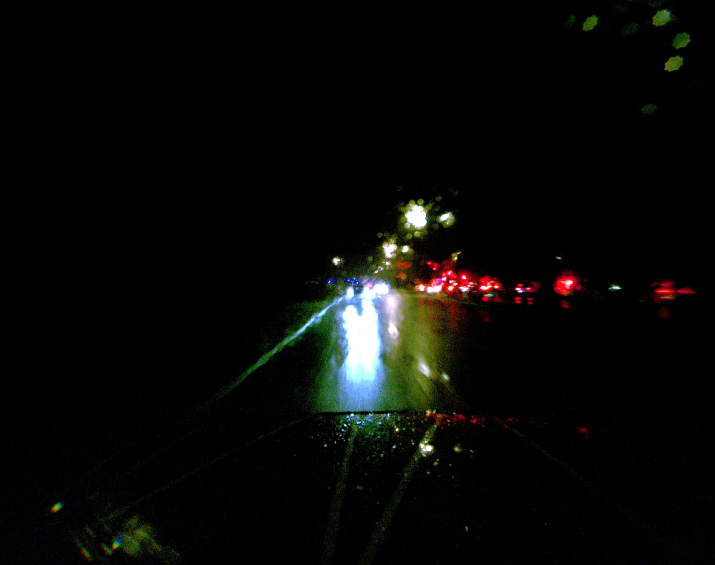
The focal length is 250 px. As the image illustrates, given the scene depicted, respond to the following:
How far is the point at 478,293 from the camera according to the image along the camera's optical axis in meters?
29.5

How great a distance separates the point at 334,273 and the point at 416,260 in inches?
784

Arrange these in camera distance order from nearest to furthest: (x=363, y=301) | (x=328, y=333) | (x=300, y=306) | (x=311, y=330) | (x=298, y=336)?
(x=298, y=336) → (x=328, y=333) → (x=311, y=330) → (x=300, y=306) → (x=363, y=301)

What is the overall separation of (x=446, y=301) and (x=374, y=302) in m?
6.62

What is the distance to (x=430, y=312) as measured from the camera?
48.4 feet

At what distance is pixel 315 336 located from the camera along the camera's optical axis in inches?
335

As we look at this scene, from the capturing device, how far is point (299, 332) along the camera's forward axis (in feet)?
29.6

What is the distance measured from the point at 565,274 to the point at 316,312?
61.0 m

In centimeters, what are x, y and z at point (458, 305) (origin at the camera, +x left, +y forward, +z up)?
(-749, 1889, -149)

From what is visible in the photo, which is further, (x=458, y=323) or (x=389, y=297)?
(x=389, y=297)

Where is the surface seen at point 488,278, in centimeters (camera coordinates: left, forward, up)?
(-2880, 5585, 147)

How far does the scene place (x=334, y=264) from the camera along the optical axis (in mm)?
61118

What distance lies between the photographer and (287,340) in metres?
7.44

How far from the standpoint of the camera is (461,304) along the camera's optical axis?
1929 centimetres

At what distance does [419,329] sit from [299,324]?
15.2 ft

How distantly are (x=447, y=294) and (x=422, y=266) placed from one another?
72.1 ft

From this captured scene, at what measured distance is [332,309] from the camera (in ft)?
59.9

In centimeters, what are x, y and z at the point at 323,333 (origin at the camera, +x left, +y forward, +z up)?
(127, 915, -174)

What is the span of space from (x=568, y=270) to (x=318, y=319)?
55.4 meters

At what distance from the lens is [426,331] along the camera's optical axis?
8.75m

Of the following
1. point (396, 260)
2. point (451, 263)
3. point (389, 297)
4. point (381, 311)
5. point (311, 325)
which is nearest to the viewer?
point (311, 325)

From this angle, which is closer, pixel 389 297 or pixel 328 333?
pixel 328 333

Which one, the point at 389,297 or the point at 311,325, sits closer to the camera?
the point at 311,325
